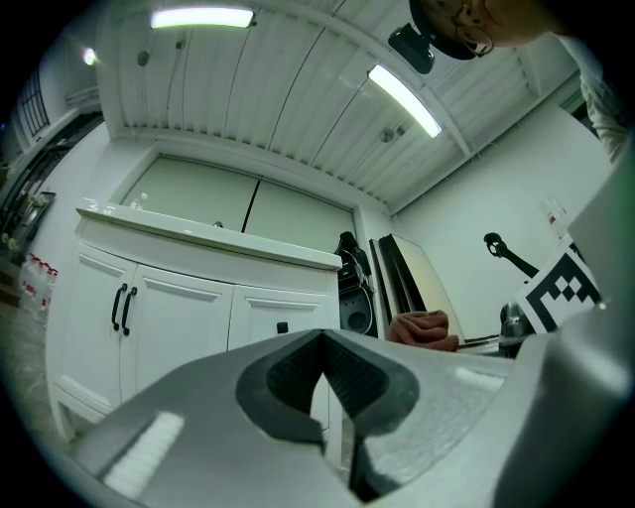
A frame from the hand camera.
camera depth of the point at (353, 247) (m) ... 1.61
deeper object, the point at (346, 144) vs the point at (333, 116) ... point at (346, 144)
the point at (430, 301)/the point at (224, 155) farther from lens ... point at (224, 155)
